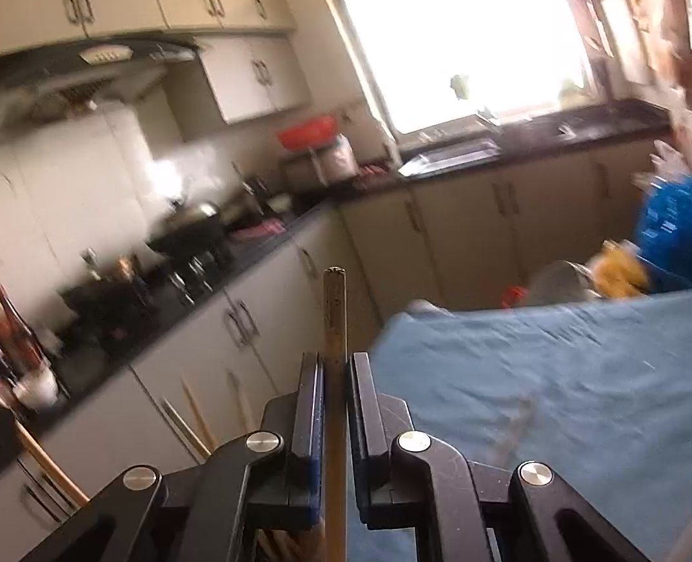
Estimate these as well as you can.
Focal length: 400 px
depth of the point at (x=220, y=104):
58.8 in
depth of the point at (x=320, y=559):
9.0 in
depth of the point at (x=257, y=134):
81.2 in
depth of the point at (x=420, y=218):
61.8 in
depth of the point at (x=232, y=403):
44.1 in
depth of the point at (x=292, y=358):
54.0 in
